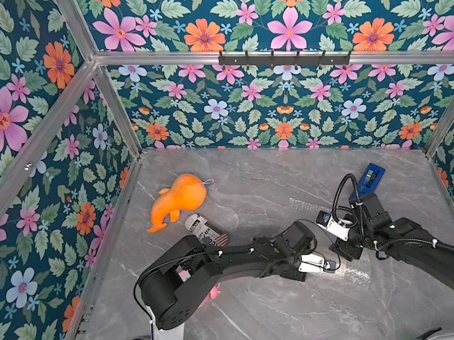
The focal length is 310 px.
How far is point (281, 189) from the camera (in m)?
1.11
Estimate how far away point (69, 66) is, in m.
0.87
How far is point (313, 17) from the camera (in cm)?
86.4
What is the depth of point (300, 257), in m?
0.81
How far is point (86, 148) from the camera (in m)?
0.96
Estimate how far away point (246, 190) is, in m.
1.11
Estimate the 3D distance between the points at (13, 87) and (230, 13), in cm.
55.8
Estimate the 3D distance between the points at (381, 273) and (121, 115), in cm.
102.1
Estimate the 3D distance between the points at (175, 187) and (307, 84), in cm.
56.2
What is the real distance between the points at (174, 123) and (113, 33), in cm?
35.2
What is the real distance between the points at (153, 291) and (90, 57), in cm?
79.0
